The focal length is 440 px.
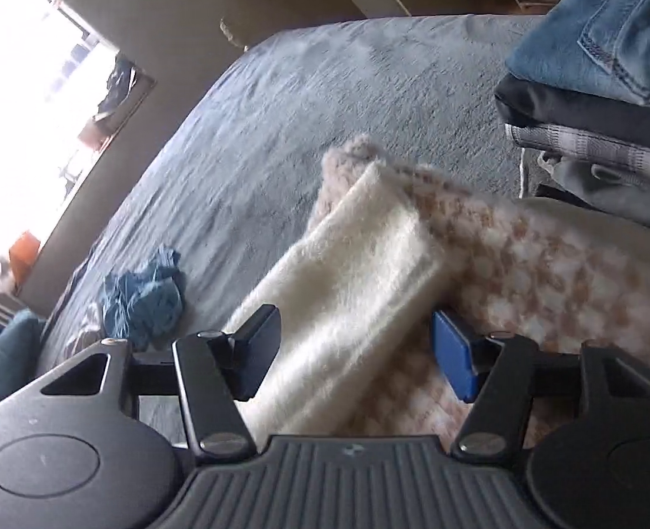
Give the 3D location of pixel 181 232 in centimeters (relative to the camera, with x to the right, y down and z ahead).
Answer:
(-23.2, -4.8, 67.4)

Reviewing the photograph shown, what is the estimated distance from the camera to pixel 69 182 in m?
2.38

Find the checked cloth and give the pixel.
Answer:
(552,273)

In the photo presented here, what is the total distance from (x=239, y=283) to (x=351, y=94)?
26.2 centimetres

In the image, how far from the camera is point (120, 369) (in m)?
0.08

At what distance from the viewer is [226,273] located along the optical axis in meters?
0.49

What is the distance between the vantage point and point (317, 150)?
479 millimetres

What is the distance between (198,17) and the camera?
5.411 ft

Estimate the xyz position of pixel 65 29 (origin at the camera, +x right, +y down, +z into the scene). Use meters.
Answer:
(-1.604, -1.344, 1.992)

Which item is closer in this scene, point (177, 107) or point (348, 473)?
point (348, 473)

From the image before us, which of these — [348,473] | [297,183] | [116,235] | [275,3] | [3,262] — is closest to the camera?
[348,473]

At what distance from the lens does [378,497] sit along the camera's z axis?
2.10 inches

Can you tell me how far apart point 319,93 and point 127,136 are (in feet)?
5.18

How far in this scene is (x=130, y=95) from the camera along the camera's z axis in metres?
1.82

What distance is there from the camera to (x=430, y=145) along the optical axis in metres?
0.34

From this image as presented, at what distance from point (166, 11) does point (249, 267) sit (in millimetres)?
1707

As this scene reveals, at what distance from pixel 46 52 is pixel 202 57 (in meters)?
1.22

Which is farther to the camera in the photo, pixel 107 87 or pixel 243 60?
pixel 107 87
